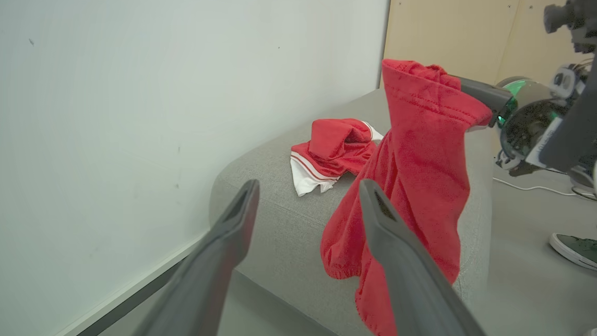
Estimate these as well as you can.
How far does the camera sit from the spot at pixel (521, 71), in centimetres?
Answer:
110 cm
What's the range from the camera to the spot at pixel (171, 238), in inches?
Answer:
26 in
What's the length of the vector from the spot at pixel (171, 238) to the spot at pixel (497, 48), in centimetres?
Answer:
153 cm
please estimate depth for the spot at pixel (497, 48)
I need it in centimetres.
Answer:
112 cm
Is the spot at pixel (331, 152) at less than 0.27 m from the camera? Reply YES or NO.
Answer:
NO
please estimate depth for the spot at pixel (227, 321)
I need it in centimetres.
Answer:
58 cm
